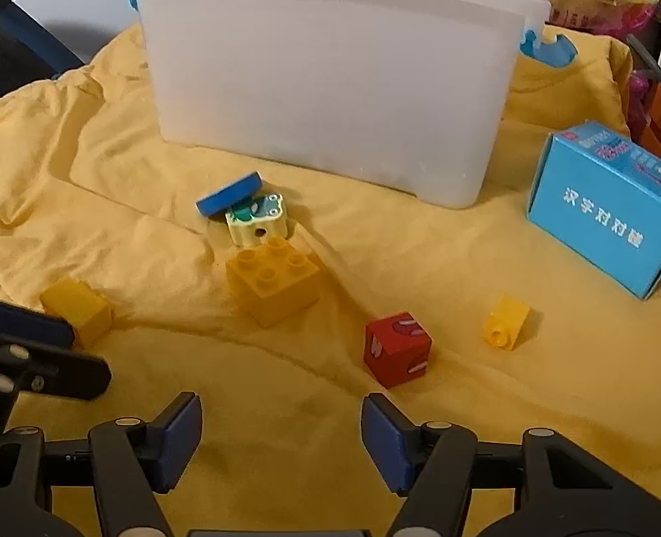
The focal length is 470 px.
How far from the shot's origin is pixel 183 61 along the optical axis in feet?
0.92

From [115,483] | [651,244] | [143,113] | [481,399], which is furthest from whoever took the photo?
[143,113]

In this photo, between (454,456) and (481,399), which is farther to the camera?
(481,399)

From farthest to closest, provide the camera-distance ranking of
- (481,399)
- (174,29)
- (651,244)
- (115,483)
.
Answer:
(174,29), (651,244), (481,399), (115,483)

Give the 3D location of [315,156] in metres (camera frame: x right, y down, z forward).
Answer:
(-0.009, -0.072, 0.295)

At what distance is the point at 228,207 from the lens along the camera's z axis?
0.25m

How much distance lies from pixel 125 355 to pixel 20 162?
213 millimetres

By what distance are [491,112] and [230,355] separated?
0.610 ft

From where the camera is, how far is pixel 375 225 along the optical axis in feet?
0.86

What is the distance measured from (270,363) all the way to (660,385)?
0.604 feet

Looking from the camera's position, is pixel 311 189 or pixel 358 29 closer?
pixel 358 29

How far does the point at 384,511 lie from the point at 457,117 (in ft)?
0.66

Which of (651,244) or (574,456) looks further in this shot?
(651,244)

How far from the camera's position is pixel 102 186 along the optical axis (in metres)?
0.27

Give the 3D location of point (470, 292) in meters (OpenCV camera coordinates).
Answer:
(0.070, 0.012, 0.226)

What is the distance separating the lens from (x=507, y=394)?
0.577ft

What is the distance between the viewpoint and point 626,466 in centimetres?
14.9

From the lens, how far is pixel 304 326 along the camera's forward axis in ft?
0.66

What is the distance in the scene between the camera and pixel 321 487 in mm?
146

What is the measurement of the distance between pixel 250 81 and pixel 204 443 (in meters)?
0.21

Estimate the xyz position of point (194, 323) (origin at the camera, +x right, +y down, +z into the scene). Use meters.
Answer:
(-0.059, 0.024, 0.197)

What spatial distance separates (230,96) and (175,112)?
52mm

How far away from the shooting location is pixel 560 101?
341mm
